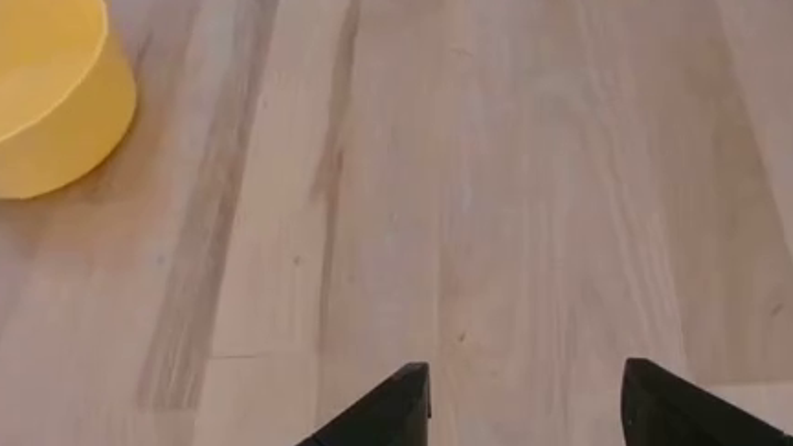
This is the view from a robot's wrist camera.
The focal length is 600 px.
With respect to the gripper tips, the lateral displacement of the yellow bowl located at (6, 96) is 25.0 cm left.
The up/down offset of the yellow bowl from the tool axis, in the gripper's frame, is 3.9 cm up.
For the fingertips to be even with the yellow bowl, the arm must advance 22.8 cm.
